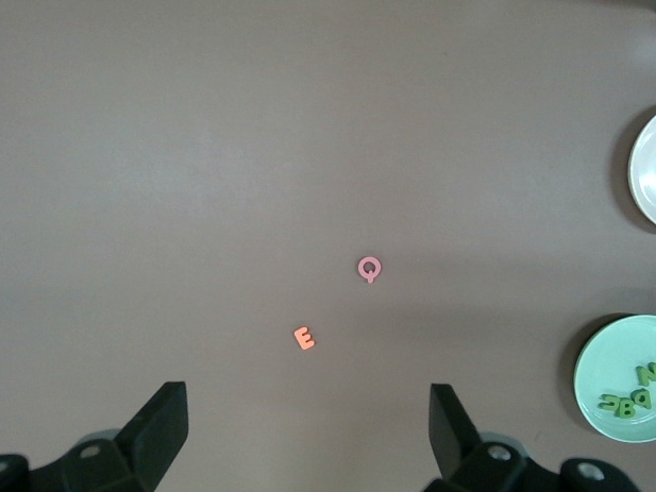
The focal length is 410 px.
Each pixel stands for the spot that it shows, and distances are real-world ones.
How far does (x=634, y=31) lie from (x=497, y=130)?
0.24 metres

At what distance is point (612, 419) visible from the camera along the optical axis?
0.63 m

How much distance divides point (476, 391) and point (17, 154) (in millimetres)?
772

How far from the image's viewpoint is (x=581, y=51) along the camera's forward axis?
59.2 cm

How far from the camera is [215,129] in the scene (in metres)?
0.60

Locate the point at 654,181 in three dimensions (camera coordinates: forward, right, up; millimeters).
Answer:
(600, 484, 96)

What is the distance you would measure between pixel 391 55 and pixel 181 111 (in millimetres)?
313

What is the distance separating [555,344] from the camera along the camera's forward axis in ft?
2.06

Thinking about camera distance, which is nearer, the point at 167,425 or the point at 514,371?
the point at 167,425

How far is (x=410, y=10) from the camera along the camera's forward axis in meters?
0.59

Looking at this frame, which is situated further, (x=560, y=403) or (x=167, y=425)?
(x=560, y=403)

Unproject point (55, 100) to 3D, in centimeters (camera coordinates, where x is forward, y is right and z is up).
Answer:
(59.5, -39.1, 20.9)

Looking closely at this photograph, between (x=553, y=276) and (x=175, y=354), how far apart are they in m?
0.59

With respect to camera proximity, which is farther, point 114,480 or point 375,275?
point 375,275

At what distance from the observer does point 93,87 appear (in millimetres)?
594

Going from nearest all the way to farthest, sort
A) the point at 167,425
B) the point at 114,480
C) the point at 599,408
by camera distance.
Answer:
1. the point at 114,480
2. the point at 167,425
3. the point at 599,408

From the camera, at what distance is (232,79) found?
593mm

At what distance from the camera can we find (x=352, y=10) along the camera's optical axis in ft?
1.92

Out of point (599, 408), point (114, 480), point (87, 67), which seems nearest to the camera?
point (114, 480)

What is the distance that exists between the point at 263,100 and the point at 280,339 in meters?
0.35

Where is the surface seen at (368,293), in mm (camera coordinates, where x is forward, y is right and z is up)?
(620, 61, -72)

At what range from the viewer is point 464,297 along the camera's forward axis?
2.037 ft

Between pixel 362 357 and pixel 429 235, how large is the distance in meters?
0.21
